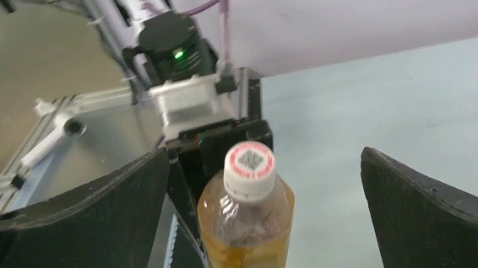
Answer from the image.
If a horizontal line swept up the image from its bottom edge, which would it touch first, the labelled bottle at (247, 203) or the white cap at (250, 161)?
The labelled bottle

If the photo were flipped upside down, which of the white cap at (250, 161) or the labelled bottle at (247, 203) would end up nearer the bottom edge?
The white cap

